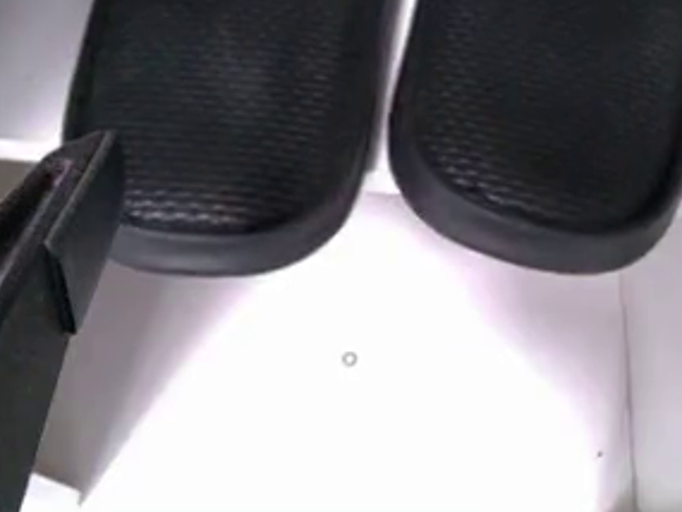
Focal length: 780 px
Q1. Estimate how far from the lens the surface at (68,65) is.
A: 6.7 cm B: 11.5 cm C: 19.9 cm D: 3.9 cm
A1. C

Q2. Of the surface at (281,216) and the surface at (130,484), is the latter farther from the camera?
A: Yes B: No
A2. A

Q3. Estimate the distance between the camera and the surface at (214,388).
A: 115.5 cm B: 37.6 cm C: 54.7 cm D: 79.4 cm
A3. B

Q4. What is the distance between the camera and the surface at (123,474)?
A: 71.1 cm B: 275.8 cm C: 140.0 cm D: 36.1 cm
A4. D

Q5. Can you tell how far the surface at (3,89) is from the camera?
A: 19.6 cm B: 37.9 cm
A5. A

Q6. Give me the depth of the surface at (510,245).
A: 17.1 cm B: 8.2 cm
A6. A

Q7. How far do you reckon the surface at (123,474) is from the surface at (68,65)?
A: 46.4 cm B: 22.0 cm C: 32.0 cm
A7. B

